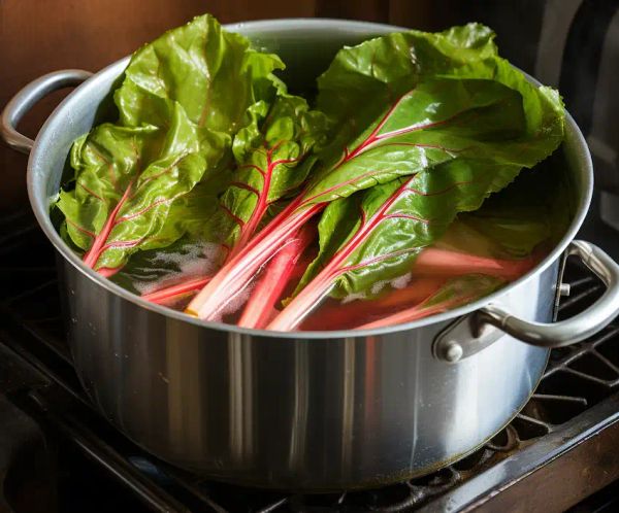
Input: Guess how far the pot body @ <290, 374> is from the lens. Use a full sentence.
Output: In camera coordinates, the pot body @ <290, 374> has a depth of 787mm.
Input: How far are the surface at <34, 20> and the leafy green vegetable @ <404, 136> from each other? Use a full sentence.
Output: Measured point to point, the surface at <34, 20> and the leafy green vegetable @ <404, 136> are 284mm apart.
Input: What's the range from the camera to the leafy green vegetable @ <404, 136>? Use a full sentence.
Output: From the viewpoint of this photo, the leafy green vegetable @ <404, 136> is 964mm away.
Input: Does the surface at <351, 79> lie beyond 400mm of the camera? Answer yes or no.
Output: Yes
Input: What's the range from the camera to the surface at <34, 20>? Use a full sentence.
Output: The distance from the camera to the surface at <34, 20> is 1056mm.
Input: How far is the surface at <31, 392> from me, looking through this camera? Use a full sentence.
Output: The estimated depth of the surface at <31, 392> from the camera is 930mm.
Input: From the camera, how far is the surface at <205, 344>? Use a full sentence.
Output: The distance from the camera to the surface at <205, 344> comes out to 787mm.
